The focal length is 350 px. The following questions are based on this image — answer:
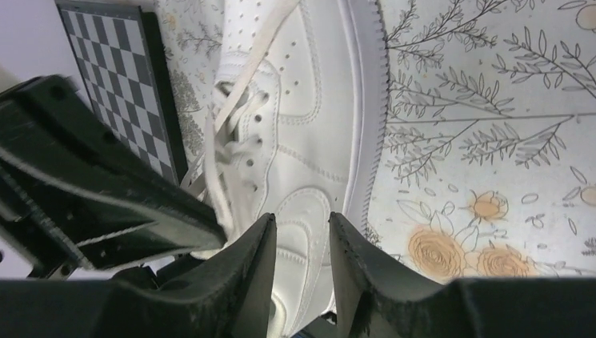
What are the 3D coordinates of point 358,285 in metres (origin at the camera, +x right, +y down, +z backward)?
(0.013, 0.026, -0.075)

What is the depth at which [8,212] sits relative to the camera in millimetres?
168

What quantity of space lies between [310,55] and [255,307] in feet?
0.44

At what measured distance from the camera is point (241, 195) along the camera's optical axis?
0.656 ft

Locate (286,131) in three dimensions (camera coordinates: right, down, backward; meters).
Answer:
(-0.006, -0.021, -0.196)

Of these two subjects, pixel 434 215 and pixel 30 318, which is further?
pixel 434 215

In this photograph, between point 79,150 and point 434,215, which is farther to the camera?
point 434,215

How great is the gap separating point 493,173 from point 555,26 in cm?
7.4

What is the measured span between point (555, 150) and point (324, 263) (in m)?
0.14

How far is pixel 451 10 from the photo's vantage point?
0.17 metres

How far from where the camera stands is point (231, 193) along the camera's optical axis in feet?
0.65

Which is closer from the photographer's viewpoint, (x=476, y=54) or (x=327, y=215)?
(x=476, y=54)

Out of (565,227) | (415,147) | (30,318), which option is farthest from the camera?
(415,147)

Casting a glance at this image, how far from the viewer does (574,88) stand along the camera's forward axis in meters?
0.14

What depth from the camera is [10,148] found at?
15.5cm

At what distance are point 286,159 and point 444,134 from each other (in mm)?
91

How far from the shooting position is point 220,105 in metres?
0.20

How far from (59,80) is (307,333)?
35.3 cm

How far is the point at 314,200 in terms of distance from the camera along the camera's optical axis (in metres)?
0.21

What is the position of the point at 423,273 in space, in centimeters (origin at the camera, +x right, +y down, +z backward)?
(8.9, 7.4, -24.2)

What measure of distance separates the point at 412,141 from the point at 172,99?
31.5 cm

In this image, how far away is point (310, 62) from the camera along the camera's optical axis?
0.18 metres

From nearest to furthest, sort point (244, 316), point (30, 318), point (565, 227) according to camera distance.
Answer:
1. point (30, 318)
2. point (244, 316)
3. point (565, 227)
